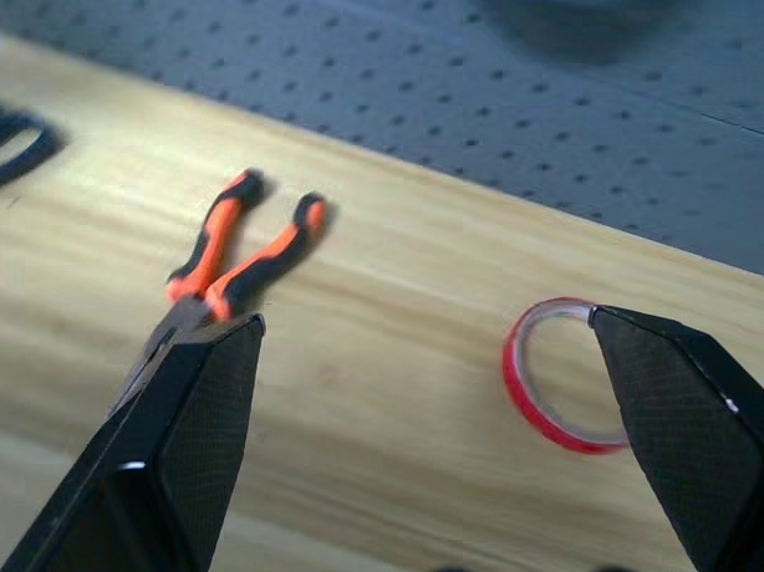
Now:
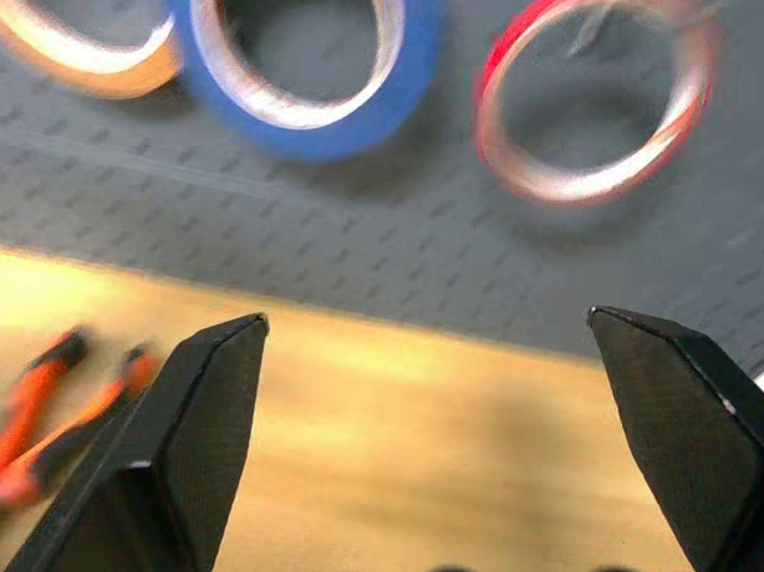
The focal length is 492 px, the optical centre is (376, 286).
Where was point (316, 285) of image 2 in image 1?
[481, 151]
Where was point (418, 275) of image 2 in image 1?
[597, 151]
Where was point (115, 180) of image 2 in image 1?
[301, 11]
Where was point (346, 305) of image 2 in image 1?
[506, 177]
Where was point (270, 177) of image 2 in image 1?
[471, 18]
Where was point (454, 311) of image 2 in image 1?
[622, 197]
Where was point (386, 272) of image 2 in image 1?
[562, 144]
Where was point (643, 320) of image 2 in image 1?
on the gripper
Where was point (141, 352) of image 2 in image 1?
[314, 198]
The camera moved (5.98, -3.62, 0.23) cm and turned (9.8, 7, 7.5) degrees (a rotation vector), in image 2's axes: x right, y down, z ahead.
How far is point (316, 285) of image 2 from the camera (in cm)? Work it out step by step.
In image 1: (481, 151)
Lens distortion: small
Without the rotation = (481, 151) rotated by (-9.8, -7, -7.5) degrees = (405, 232)
Parallax in x = 405 - 316 = 89 px
Pixels from centre = 405 - 376 = 29 px
Depth = (focal length × move right - pixels from centre × move ahead) / parallax = (492 × 5.98 - 29 × 0.23) / 89 = (2942.16 - 6.67) / 89 = 2935.49 / 89 = 33.0 cm
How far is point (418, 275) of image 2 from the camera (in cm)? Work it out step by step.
In image 1: (597, 151)
Lens distortion: small
Without the rotation = (597, 151) rotated by (-9.8, -7, -7.5) degrees = (510, 220)
Parallax in x = 510 - 418 = 92 px
Pixels from centre = 510 - 376 = 134 px
Depth = (focal length × move right - pixels from centre × move ahead) / parallax = (492 × 5.98 - 134 × 0.23) / 92 = (2942.16 - 30.82) / 92 = 2911.34 / 92 = 31.6 cm
